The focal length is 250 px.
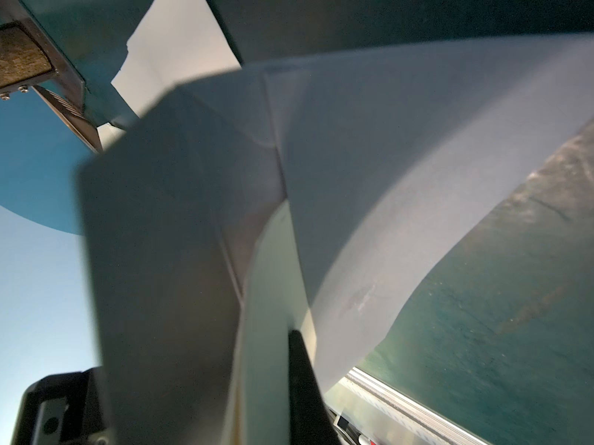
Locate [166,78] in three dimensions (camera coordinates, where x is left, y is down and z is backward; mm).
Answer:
(100, -103, -180)

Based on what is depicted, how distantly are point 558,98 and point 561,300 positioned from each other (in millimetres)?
91

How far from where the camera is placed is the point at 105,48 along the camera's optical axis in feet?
0.677

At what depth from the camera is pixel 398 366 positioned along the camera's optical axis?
11.21 inches

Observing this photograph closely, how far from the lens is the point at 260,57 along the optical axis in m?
0.122

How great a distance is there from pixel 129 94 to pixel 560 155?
1.005 feet

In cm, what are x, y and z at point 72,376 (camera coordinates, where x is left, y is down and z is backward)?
(11.4, 7.3, -12.5)

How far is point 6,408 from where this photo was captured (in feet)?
1.806

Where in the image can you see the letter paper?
(368, 184)

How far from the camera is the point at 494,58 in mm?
77

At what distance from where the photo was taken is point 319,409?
0.222 ft

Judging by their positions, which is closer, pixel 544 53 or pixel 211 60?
pixel 544 53

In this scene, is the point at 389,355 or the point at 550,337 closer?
the point at 550,337

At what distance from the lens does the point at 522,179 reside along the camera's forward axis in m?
0.097

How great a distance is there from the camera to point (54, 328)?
586 mm

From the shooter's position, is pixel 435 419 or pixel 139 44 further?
pixel 435 419

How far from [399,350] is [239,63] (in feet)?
0.871

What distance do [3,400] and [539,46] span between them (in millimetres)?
963
